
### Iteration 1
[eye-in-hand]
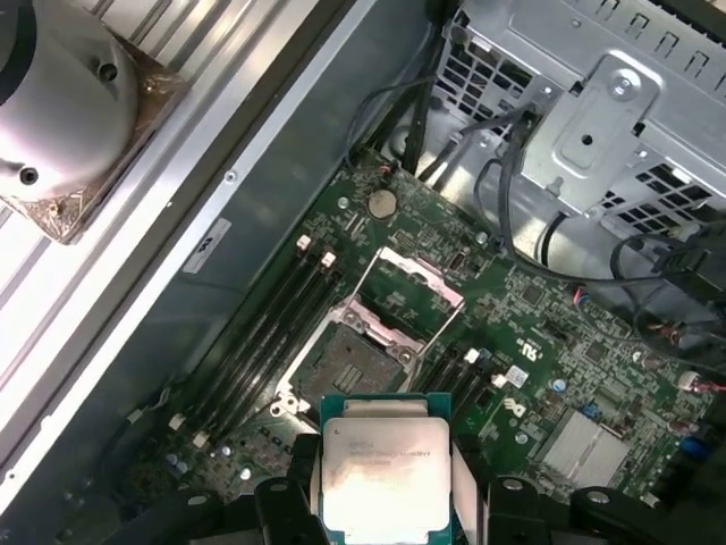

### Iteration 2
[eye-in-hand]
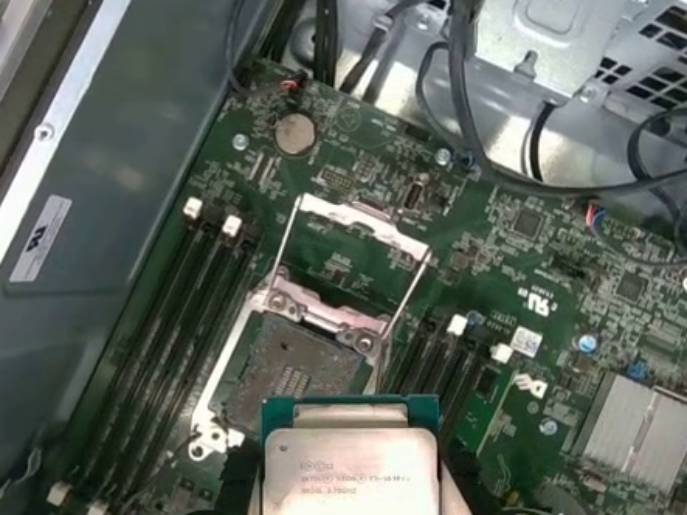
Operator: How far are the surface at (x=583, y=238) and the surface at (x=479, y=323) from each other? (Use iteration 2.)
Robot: 71 millimeters
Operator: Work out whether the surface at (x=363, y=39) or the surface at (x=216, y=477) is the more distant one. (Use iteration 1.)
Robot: The surface at (x=216, y=477)
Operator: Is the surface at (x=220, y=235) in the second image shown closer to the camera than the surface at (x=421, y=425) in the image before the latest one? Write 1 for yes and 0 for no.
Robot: 0
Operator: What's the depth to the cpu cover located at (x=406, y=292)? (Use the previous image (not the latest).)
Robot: 317 millimeters
